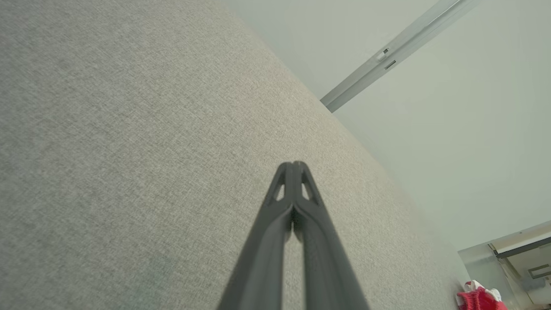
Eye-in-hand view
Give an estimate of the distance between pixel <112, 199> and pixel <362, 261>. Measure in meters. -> 0.247 m.
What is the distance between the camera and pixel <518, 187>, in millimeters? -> 839 mm.
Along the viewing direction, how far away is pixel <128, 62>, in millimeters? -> 198 mm.
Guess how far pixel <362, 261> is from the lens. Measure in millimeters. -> 267 mm.
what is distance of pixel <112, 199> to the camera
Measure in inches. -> 5.7 in.
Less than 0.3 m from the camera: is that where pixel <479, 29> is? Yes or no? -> No.
